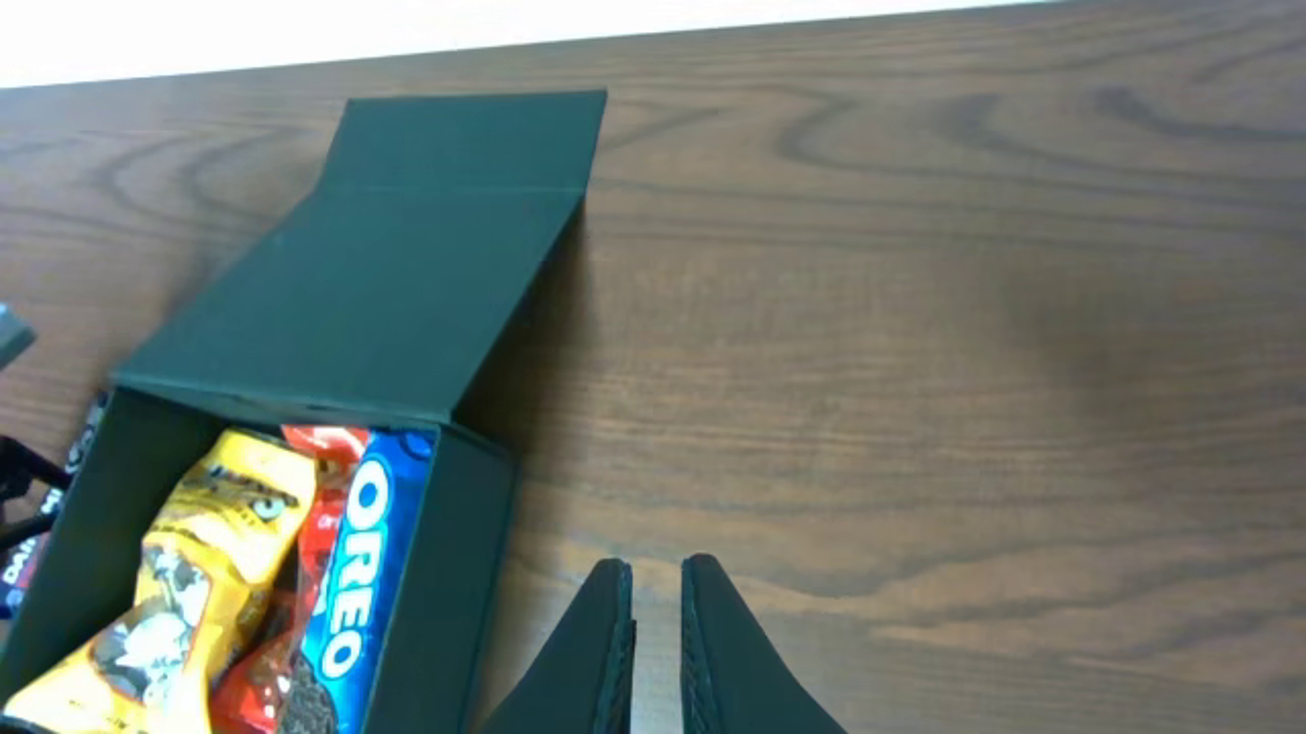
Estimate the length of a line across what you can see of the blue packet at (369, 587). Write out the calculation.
Real size ≈ 3.2 cm
Opposite edges: (324, 575), (395, 594)
Size in pixels = √((395 - 324)² + (594 - 575)²) = 73 px
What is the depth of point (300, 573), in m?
0.31
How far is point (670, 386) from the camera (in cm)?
34.9
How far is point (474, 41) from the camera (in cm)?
47.3
